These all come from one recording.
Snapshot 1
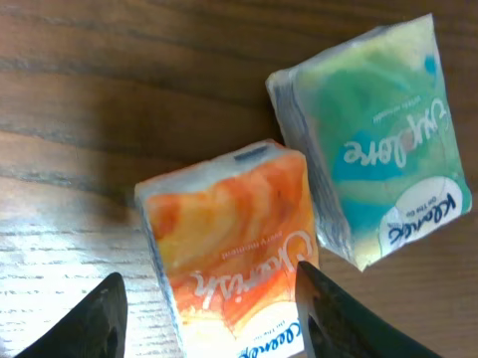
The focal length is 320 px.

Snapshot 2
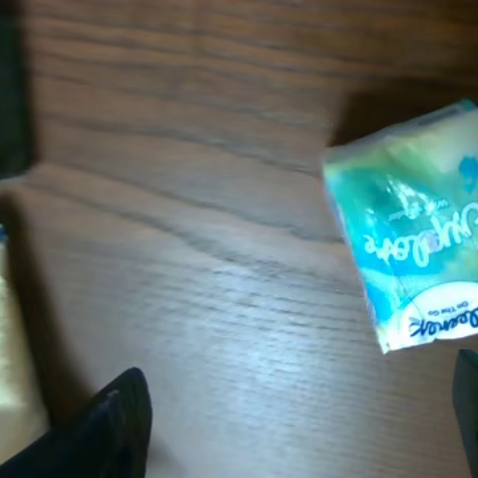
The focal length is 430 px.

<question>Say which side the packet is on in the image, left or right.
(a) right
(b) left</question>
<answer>a</answer>
